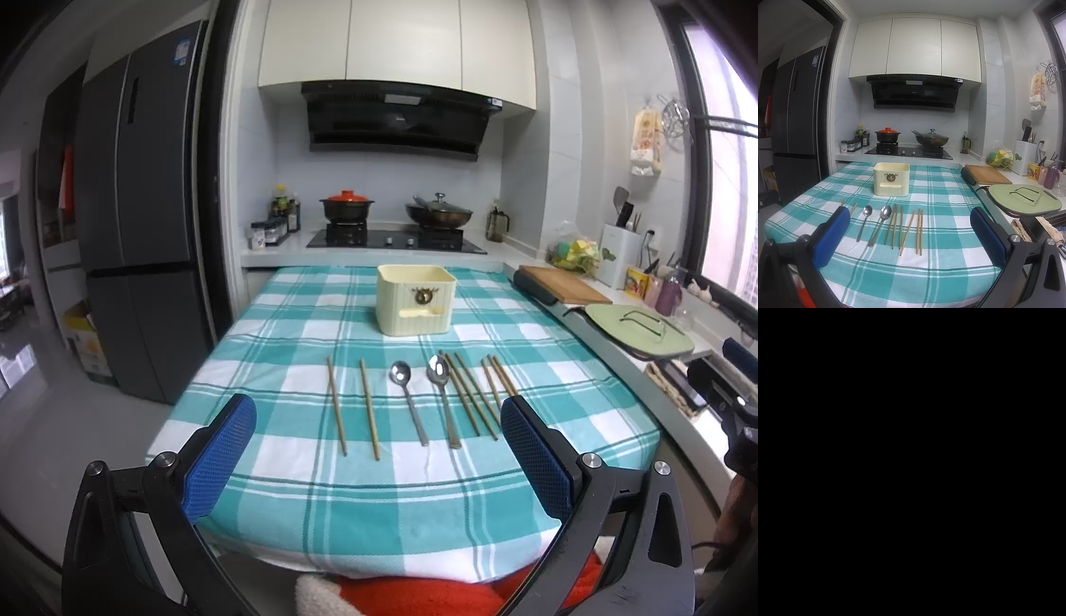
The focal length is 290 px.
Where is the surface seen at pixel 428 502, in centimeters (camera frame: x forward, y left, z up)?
(27.7, -5.8, -21.1)

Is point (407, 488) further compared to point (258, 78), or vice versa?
point (258, 78)

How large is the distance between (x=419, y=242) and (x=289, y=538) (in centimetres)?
117.9

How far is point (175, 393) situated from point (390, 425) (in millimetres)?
1354

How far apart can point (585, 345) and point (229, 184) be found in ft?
3.87

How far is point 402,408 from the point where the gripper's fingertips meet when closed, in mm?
319

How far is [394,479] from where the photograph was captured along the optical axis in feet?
1.01

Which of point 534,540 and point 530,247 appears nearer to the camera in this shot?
point 534,540

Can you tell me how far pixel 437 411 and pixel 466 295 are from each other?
1.714 ft

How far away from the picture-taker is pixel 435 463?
32.8 centimetres

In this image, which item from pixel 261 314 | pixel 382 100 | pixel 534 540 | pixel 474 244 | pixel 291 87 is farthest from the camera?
pixel 474 244

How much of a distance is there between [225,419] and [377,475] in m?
0.28

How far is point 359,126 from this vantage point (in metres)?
1.18

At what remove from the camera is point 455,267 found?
3.511 ft

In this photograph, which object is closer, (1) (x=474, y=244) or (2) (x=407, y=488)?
(2) (x=407, y=488)

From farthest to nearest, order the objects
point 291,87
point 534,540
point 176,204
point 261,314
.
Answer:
point 291,87
point 176,204
point 261,314
point 534,540

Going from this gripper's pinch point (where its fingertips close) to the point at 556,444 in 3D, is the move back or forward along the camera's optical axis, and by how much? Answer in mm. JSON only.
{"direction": "back", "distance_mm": 57}

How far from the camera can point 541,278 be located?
810 mm

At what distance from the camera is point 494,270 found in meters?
1.07

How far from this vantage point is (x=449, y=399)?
1.470 feet

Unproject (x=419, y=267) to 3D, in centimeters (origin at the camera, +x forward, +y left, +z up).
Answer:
(69.6, -10.4, 11.1)

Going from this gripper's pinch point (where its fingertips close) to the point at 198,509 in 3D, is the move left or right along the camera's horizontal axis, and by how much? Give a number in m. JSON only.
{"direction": "left", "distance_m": 0.051}

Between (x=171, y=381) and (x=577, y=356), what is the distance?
5.341 feet

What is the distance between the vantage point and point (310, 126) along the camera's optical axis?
1156 mm

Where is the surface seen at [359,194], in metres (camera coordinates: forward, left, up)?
(1.469, 0.091, 0.638)

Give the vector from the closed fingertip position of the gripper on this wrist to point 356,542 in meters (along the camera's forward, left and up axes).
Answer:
(0.098, 0.020, -0.195)

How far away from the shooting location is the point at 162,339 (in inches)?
42.13
